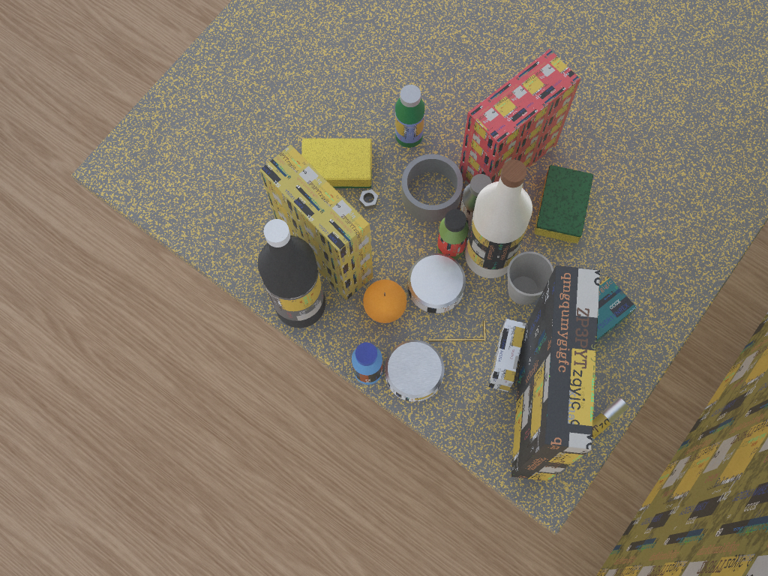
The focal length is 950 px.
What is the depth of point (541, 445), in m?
1.062
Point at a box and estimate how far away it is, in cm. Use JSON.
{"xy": [557, 376], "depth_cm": 105.6}
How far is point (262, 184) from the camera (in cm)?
147.2
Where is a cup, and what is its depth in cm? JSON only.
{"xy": [528, 277], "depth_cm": 141.7}
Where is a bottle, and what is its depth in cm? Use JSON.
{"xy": [453, 234], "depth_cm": 134.4}
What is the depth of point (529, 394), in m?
1.223
